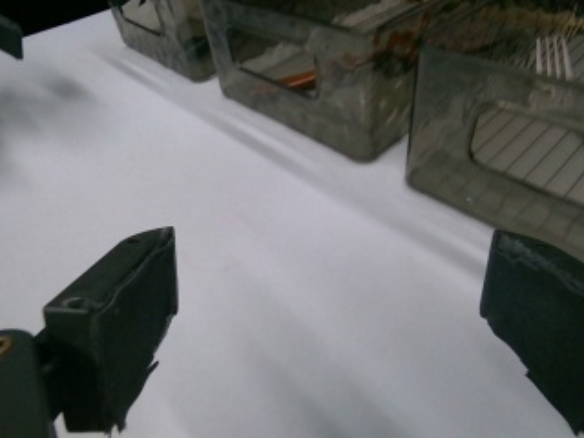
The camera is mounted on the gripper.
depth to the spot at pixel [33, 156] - 28.6 cm
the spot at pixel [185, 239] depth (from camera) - 20.7 cm
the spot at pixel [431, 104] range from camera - 17.5 cm
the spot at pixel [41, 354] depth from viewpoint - 6.2 cm
